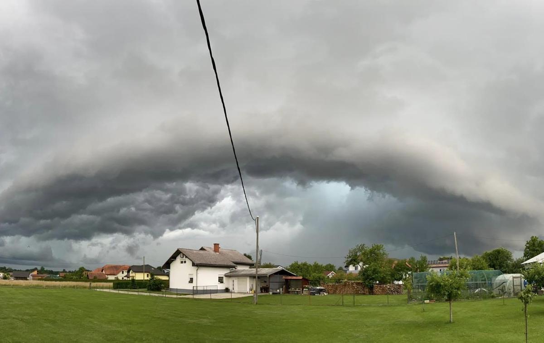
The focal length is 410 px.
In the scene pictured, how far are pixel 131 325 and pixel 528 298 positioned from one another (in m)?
21.6

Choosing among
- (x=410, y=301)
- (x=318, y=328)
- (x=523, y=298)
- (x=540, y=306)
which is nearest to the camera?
(x=523, y=298)

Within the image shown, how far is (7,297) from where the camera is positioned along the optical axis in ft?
127

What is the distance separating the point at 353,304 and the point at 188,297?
22193 mm

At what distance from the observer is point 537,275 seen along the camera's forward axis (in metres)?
29.9

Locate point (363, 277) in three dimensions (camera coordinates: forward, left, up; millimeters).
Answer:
(62125, -13829, -16014)

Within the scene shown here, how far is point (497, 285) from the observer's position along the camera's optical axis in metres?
46.2

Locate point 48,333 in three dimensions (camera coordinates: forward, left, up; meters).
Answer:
(20.12, 10.90, -7.91)

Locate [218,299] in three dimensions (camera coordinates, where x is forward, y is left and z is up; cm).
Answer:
(4925, 636, -1535)

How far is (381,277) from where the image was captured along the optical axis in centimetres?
6138

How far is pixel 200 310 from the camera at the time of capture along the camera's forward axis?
34969 millimetres

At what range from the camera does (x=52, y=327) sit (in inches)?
857

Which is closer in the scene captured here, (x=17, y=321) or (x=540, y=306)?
(x=17, y=321)

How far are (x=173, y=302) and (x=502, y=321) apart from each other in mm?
30691

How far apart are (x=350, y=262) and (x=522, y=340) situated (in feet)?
176

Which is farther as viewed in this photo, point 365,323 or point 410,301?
point 410,301

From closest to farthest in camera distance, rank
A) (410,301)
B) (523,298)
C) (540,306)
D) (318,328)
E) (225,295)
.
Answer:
(523,298) < (318,328) < (540,306) < (410,301) < (225,295)

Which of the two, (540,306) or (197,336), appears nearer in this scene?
(197,336)

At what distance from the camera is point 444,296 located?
26969 millimetres

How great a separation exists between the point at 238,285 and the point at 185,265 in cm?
904

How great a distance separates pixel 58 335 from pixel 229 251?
191 ft

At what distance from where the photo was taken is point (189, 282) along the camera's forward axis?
63438 mm

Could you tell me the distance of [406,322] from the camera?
27328 millimetres
